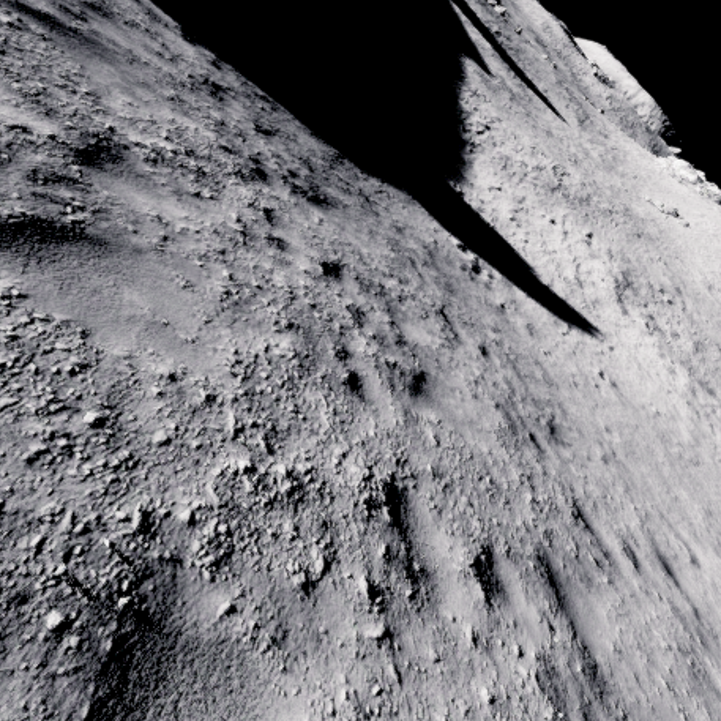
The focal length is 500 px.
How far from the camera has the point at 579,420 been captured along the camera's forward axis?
35.8ft

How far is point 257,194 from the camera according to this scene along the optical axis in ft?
22.2

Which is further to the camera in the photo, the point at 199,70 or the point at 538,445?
the point at 199,70

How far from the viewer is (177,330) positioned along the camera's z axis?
3586mm

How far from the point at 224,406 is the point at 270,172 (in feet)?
18.3

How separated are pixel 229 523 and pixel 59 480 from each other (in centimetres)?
86

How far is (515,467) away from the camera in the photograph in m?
6.40

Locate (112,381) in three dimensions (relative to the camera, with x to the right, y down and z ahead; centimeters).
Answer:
(-136, 11, 288)

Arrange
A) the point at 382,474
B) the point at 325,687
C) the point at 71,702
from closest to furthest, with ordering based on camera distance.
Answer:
the point at 71,702 → the point at 325,687 → the point at 382,474

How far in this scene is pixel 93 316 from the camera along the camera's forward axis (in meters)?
3.11

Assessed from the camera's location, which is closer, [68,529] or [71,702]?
[71,702]

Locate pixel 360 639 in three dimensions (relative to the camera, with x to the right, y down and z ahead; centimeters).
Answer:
(1, 154, 284)

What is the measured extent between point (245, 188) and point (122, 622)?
558 cm

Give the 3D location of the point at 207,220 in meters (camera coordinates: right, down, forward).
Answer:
(-1.53, -1.43, 5.14)

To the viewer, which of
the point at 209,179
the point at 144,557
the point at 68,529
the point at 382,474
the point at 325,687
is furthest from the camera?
the point at 209,179

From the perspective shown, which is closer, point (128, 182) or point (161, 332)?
point (161, 332)

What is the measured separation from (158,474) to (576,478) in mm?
7100

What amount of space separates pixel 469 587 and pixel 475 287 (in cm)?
1091

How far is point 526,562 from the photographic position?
481 centimetres

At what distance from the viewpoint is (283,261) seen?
581cm

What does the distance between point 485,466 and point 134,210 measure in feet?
14.4

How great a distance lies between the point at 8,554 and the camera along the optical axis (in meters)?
1.99

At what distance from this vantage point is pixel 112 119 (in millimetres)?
5180
